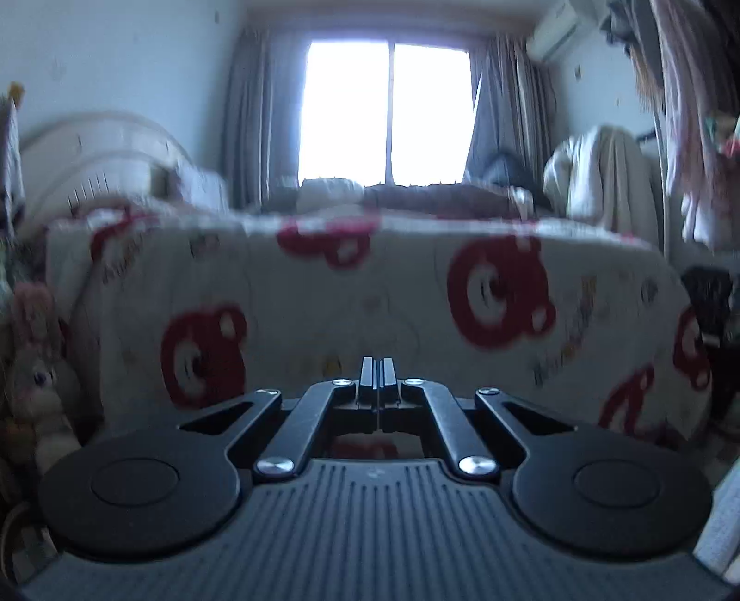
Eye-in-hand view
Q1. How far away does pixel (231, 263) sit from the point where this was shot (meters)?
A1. 0.64

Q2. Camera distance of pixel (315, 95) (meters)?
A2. 2.36

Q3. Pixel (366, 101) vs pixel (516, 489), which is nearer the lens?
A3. pixel (516, 489)

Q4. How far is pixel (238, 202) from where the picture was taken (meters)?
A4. 2.40

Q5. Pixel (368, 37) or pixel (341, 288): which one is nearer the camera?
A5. pixel (341, 288)

